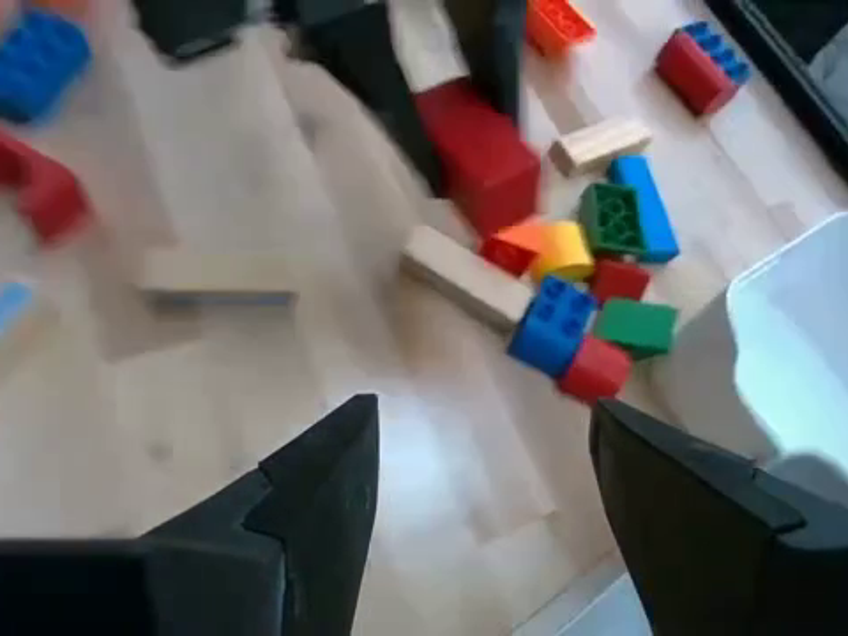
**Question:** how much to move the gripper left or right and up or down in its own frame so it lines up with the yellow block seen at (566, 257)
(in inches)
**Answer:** 2.6 inches to the right, 1.1 inches down

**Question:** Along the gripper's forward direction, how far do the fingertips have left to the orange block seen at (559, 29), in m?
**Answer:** about 0.375 meters

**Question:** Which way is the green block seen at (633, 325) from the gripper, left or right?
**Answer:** right

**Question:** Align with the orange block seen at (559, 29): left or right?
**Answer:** right

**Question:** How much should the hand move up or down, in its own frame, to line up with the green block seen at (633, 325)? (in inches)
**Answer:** 2.4 inches down

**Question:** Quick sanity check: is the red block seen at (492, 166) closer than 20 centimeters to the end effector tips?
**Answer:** yes

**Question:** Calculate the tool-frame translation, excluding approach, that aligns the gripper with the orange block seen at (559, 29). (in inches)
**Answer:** 3.2 inches to the right, 4.3 inches up

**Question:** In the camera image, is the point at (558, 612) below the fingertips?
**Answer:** yes

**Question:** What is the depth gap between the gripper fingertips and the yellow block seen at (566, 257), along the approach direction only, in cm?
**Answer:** about 23.0 centimeters

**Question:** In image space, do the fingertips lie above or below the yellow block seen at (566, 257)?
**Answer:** below

